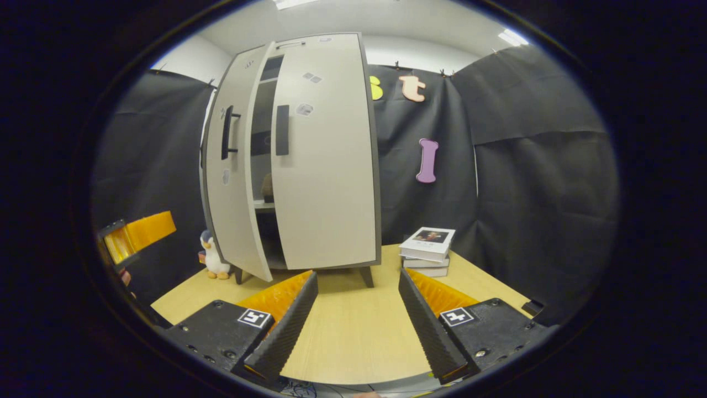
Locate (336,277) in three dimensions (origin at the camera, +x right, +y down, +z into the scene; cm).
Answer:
(-6.4, 29.7, 57.5)

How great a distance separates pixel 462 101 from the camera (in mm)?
877

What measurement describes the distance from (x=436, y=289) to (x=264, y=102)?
815 millimetres

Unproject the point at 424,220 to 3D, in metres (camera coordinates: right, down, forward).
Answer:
(0.422, 0.120, 1.010)

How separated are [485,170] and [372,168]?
2.939 ft

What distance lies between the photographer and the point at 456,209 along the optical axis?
3.280 feet

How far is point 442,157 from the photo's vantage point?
95.8 centimetres

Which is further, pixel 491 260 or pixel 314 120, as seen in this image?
pixel 491 260

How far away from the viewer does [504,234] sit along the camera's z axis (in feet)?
2.502

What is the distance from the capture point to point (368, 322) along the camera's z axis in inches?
13.61

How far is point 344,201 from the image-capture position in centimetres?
43.1

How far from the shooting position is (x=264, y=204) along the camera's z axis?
0.446m

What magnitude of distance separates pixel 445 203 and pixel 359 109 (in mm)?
851

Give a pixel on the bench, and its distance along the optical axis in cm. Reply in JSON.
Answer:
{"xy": [354, 337], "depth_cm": 29.3}

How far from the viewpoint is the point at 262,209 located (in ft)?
1.465

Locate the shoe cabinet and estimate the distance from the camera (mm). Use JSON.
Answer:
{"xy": [309, 166], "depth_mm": 396}

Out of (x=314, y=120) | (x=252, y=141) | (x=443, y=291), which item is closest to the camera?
(x=443, y=291)

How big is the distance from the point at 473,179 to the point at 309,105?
1.070m

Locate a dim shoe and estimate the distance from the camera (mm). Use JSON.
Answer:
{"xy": [267, 188], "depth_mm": 426}

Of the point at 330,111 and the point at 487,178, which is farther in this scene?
the point at 487,178
